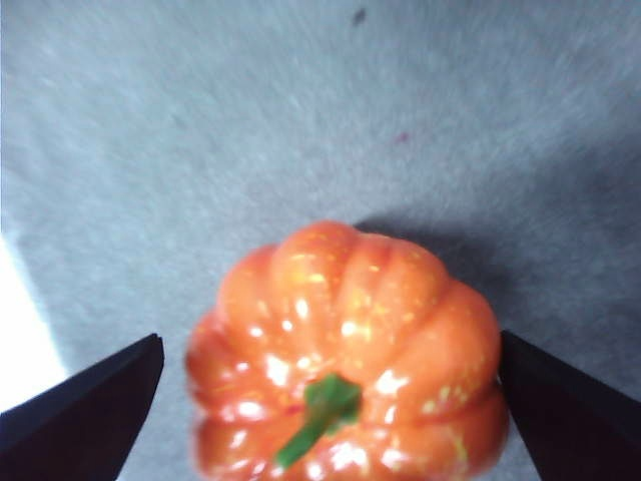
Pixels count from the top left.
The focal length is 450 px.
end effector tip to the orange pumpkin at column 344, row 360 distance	27 mm
